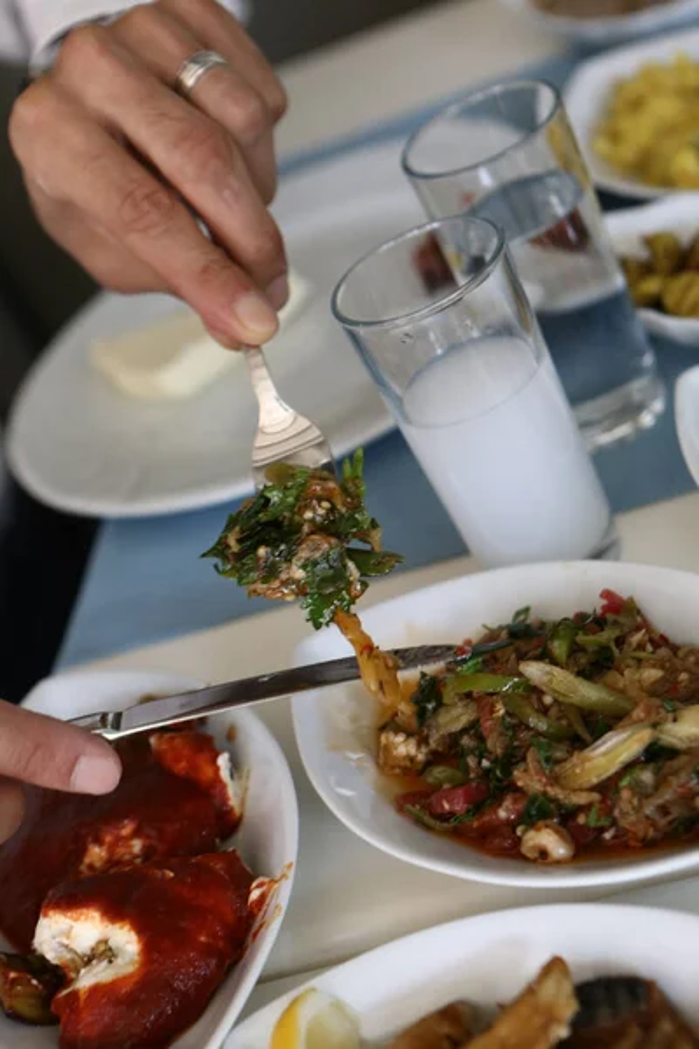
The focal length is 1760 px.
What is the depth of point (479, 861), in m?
0.502
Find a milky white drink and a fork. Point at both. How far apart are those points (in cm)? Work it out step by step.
Milky white drink: pixel (505, 453), depth ~ 57.3 cm
Fork: pixel (282, 427), depth ~ 60.6 cm
Offset across the image ~ 7.5 cm
Depth offset = 60.6 - 57.3 = 3.3 cm
Distance = sqrt(offset across the image**2 + depth offset**2) = sqrt(7.5**2 + 3.3**2) = 8.2 cm
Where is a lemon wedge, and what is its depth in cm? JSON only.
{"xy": [315, 1025], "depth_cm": 48.1}
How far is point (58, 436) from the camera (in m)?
0.828
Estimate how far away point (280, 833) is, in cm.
53.3
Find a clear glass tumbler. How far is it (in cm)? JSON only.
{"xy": [546, 242], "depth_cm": 63.3}
